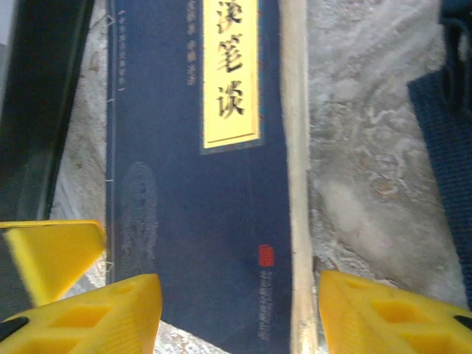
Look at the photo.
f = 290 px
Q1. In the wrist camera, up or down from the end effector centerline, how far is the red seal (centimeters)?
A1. 0.4 cm up

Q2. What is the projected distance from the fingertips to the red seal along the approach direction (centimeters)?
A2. 1.0 cm

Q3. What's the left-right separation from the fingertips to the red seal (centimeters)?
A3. 0.9 cm right

